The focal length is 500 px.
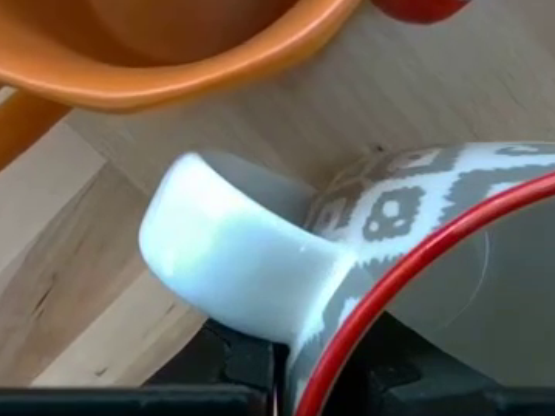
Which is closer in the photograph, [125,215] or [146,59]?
[146,59]

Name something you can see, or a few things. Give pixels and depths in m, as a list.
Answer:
- orange mug (125,13): 0.153 m

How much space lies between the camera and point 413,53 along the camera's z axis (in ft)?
0.528

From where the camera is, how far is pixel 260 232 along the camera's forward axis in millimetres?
67

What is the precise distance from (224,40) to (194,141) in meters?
0.033

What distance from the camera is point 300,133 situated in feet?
0.538

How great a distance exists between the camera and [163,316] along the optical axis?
0.720 ft

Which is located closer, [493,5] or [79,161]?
[493,5]

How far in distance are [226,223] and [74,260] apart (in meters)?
0.168

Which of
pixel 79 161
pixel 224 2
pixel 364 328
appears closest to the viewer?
pixel 364 328

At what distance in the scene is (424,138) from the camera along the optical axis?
16.7 cm

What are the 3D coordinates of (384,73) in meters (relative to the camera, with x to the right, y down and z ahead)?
(0.034, -0.043, 0.162)

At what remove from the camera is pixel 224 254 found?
2.63 inches

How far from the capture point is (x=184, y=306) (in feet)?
0.719

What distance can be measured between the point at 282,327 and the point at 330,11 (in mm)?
44

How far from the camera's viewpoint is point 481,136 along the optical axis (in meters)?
0.168

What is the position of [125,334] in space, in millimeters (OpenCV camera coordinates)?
(-68, 56, 220)

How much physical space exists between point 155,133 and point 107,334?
10.6 cm
